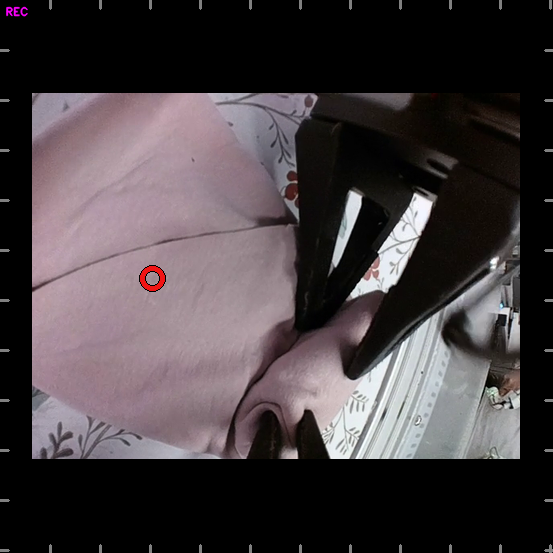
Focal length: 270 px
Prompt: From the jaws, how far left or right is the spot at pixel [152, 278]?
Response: 38mm to the left

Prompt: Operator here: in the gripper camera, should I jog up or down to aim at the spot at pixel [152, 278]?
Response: Up

